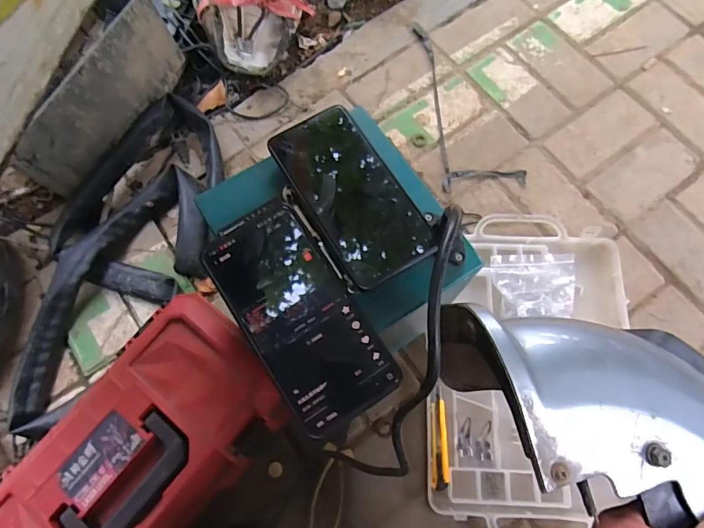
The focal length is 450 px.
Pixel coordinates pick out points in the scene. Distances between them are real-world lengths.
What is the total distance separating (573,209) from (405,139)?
11.78 inches

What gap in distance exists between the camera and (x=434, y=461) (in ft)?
1.96

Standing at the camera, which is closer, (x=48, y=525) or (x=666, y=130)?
(x=48, y=525)

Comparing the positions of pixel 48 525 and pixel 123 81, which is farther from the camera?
pixel 123 81

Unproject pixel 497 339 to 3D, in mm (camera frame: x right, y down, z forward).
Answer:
(88, 45, 269)

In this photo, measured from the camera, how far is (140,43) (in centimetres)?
68.8

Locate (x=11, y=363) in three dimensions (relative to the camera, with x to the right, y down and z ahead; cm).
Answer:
(-51.8, 15.1, 67.8)

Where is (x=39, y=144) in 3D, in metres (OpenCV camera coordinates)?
(-0.437, -0.167, 0.623)

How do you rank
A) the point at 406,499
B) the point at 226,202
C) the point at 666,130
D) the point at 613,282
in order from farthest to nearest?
the point at 666,130 → the point at 613,282 → the point at 406,499 → the point at 226,202

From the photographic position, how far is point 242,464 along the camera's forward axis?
18.59 inches

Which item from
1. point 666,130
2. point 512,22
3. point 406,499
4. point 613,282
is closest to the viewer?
point 406,499

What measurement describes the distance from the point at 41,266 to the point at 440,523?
72.5 centimetres

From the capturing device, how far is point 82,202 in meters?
0.70

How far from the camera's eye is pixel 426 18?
0.85m

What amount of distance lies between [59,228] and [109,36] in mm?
294

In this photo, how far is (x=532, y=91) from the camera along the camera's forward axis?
0.79 meters

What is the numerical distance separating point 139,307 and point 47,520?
31.0 cm

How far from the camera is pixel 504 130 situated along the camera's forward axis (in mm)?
773

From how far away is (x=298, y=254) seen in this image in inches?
13.28

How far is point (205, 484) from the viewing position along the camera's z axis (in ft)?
1.51

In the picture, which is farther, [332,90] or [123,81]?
[332,90]

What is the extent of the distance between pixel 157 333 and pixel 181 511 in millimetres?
185

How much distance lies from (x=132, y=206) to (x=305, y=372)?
1.781 feet
